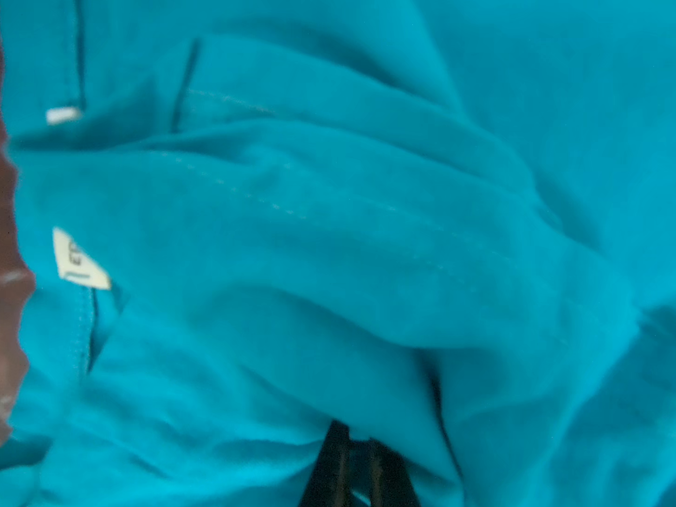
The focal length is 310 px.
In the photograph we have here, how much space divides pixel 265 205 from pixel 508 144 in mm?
56

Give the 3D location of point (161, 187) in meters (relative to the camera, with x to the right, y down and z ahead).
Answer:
(-0.043, -0.015, 0.079)

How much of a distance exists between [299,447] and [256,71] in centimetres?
9.7

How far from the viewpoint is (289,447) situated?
9.7 centimetres

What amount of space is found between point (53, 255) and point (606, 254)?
145 millimetres

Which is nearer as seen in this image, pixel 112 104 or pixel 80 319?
pixel 112 104

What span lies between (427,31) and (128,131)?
7.2cm

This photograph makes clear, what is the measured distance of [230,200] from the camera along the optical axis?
0.249 ft

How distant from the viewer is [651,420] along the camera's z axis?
7.1cm

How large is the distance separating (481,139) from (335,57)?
0.117 ft

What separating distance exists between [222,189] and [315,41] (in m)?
0.037

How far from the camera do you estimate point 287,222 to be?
7.5cm

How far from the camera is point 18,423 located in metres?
0.115

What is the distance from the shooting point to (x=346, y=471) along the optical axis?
7.8 centimetres

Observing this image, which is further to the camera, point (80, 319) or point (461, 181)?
point (80, 319)

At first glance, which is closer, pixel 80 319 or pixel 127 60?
pixel 127 60

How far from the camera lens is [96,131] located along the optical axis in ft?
0.264

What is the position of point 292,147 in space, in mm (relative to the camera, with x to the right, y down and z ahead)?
(-10, -22, 72)

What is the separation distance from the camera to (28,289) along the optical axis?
103 mm

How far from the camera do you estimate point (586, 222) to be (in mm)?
65

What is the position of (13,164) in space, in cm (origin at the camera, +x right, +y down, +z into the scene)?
(-8.4, -2.2, 8.7)
